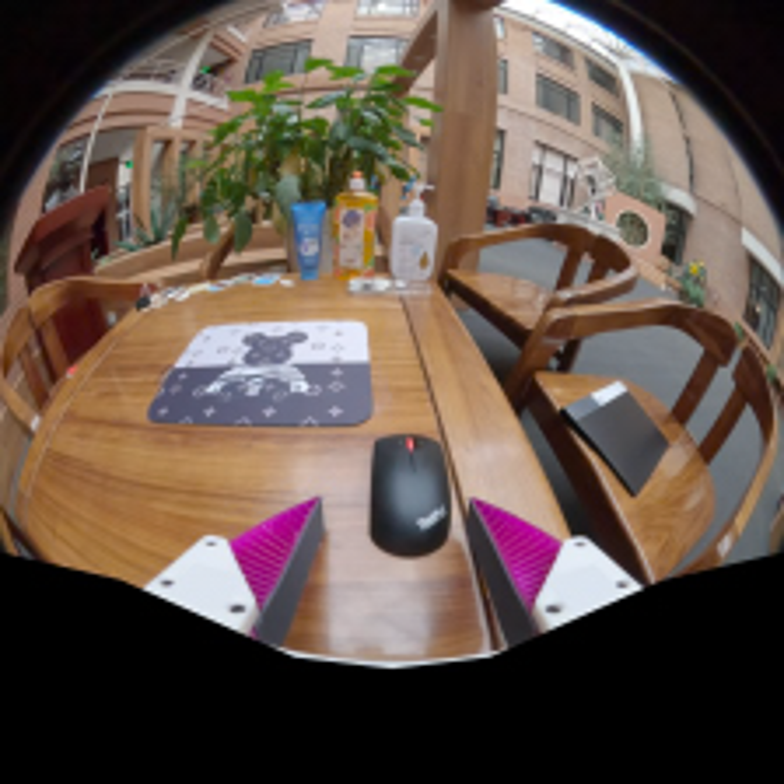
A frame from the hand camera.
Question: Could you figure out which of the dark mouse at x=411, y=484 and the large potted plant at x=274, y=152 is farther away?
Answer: the large potted plant

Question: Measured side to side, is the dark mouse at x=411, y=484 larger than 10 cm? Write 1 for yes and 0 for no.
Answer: 0

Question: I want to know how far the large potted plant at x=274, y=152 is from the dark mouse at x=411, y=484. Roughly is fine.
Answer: 106 cm

